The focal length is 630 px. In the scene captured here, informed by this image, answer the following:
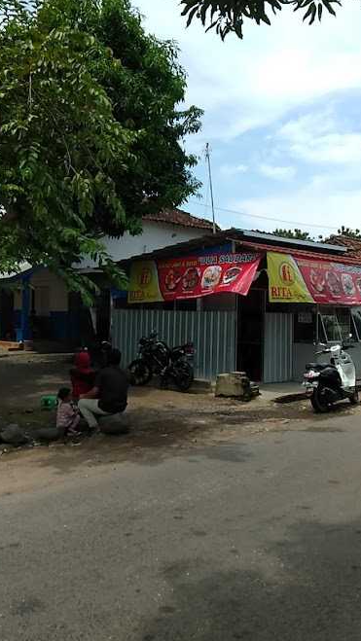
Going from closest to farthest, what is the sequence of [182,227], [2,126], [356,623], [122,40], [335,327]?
1. [356,623]
2. [2,126]
3. [122,40]
4. [335,327]
5. [182,227]

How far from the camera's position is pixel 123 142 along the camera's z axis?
880 cm

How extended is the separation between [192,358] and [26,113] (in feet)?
25.4

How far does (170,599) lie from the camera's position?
3.89 meters

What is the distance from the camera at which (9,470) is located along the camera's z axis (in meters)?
7.24

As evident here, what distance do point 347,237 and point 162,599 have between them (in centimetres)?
2518

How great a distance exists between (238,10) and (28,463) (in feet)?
18.1

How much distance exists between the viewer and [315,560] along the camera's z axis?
450 centimetres

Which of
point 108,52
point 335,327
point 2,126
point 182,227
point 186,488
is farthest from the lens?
point 182,227

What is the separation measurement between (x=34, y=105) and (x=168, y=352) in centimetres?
754

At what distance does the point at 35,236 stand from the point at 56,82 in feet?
7.52

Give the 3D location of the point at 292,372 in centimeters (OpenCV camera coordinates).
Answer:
(275, 126, 1560)

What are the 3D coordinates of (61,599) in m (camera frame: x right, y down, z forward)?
(-0.71, 1.68, 3.86)

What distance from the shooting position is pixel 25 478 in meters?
6.85

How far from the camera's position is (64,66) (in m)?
7.68

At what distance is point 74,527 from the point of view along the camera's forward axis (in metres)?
5.16

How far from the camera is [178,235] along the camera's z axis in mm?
26529

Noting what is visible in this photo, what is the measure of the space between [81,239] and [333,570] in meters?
5.70

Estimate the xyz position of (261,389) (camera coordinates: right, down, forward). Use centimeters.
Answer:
(178, 152, 1402)

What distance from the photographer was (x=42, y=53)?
24.8 feet

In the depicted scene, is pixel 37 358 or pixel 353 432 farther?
pixel 37 358

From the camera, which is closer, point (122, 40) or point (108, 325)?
point (122, 40)

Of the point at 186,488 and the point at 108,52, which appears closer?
the point at 186,488
